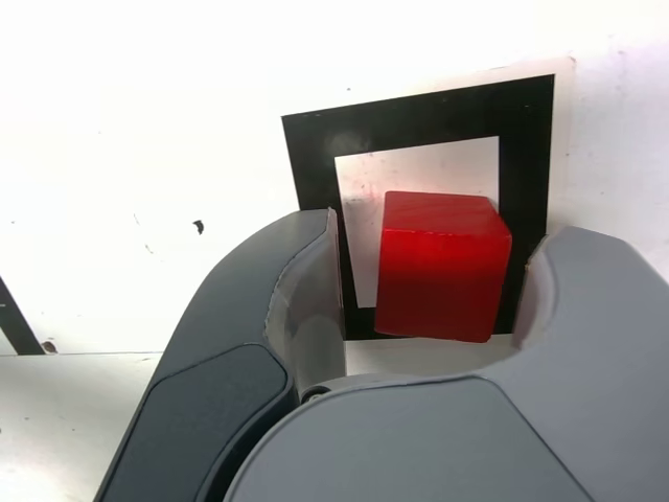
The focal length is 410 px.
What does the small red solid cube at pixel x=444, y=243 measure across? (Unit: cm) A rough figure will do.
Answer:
approximately 4 centimeters
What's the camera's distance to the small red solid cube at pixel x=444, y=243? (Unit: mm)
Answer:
approximately 126 millimeters
